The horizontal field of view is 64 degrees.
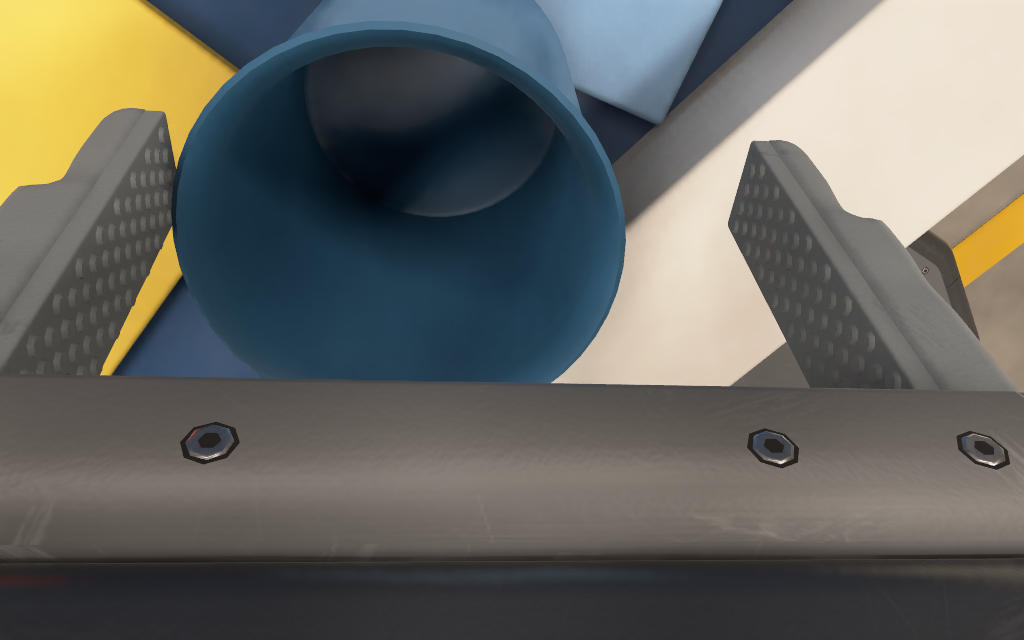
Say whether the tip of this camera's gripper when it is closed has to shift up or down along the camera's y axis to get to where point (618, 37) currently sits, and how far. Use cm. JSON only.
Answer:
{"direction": "up", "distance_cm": 5.2}

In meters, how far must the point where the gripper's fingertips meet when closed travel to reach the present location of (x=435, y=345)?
0.05

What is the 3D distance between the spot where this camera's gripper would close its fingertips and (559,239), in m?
0.04

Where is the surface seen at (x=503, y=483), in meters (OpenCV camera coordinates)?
(-0.001, 0.014, 0.069)

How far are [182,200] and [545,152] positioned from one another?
0.12 meters

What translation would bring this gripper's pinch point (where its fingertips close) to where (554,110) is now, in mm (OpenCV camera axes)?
(16, -8, -17)

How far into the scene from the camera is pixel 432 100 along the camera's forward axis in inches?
9.41

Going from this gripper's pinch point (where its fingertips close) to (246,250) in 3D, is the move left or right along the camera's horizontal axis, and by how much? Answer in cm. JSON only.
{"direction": "left", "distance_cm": 4.9}

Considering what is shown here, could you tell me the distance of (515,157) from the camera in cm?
24.9

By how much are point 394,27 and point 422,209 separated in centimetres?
12.5

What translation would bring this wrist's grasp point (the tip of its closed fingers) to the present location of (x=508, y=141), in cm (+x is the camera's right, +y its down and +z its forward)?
(0.8, -2.4, 8.5)

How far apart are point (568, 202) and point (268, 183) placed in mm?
73

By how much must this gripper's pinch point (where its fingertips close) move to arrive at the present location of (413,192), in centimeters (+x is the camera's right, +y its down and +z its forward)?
(-2.2, -1.0, 9.3)

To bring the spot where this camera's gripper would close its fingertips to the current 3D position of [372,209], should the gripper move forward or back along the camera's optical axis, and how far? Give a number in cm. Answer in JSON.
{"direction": "forward", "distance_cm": 8.8}

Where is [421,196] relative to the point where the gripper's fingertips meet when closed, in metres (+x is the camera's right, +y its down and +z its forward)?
(-0.019, -0.009, 0.094)

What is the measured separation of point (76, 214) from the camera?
0.393 feet

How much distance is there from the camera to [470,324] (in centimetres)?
20.2

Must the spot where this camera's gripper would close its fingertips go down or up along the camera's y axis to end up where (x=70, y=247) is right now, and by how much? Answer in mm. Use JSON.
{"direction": "down", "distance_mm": 19}

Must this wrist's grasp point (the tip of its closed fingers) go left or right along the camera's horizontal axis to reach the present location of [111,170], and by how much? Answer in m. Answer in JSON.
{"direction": "left", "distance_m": 0.055}

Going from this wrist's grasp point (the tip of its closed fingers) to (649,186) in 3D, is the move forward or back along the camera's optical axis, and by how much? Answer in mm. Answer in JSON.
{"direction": "forward", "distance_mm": 62}
